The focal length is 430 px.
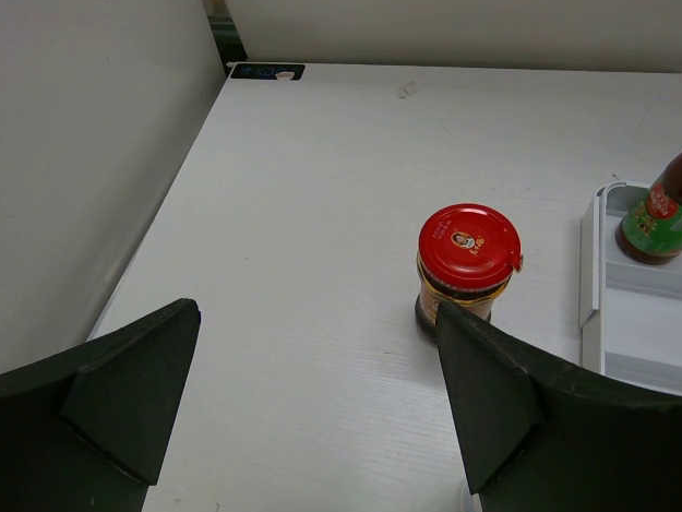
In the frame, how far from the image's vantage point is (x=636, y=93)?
1.679 feet

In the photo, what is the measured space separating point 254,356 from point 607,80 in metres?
0.526

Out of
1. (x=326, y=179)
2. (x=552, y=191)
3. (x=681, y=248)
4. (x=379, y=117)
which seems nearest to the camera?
(x=681, y=248)

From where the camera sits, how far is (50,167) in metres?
0.416

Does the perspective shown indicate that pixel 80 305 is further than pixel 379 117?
No

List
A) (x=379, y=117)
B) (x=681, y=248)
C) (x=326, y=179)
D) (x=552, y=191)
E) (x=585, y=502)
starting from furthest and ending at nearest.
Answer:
(x=379, y=117)
(x=326, y=179)
(x=552, y=191)
(x=681, y=248)
(x=585, y=502)

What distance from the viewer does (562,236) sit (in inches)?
16.90

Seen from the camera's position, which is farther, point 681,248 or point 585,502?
point 681,248

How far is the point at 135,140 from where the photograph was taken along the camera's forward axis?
52.1 centimetres

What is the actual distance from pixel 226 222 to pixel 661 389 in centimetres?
44.3

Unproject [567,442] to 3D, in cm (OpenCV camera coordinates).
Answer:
(3.4, 2.8, 6.5)

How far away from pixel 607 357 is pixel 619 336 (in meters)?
0.038

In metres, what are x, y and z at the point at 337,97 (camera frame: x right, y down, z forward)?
(-0.005, -0.212, 0.577)

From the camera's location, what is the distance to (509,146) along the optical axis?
49.6 centimetres

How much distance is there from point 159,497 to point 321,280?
24.1cm

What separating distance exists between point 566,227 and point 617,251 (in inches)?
1.95

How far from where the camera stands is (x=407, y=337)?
39.8 centimetres

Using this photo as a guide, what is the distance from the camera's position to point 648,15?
1.615ft

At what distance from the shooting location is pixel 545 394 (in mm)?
72

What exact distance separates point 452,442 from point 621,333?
0.567 ft

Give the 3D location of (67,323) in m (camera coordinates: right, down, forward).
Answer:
(-0.304, 0.075, 0.462)

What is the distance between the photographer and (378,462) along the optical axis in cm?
34.8

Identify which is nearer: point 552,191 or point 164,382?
point 164,382
